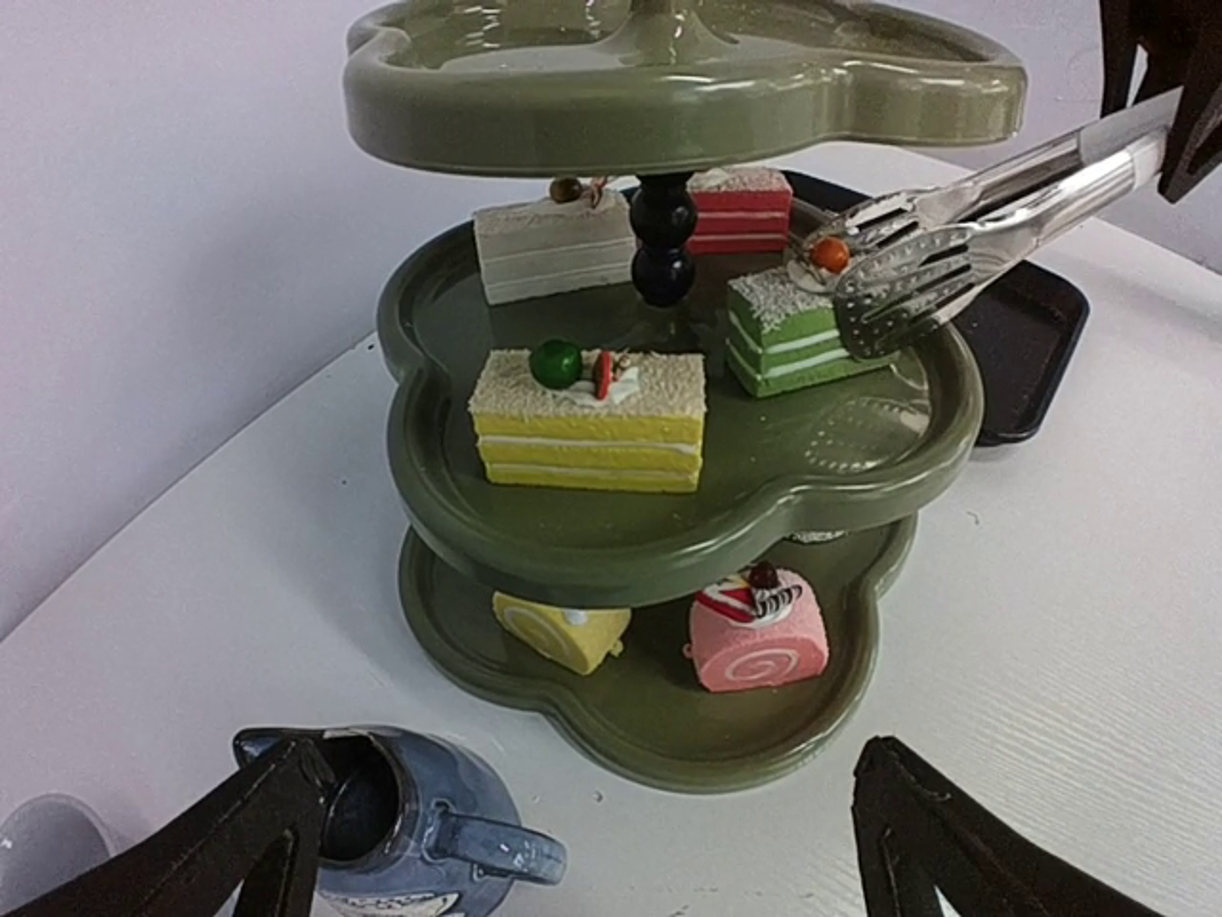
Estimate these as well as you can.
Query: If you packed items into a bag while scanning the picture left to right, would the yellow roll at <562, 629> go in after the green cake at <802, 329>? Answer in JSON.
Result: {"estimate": "no"}
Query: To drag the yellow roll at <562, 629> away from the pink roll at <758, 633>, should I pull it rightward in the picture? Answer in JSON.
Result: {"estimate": "no"}
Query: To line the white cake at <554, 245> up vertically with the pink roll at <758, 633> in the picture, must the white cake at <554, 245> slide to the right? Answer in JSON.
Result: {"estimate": "yes"}
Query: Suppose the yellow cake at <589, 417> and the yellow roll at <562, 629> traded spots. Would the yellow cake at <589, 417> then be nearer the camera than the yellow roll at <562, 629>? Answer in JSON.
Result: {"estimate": "no"}
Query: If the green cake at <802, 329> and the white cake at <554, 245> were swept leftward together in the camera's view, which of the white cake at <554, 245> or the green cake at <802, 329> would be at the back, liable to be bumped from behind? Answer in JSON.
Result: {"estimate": "the green cake"}
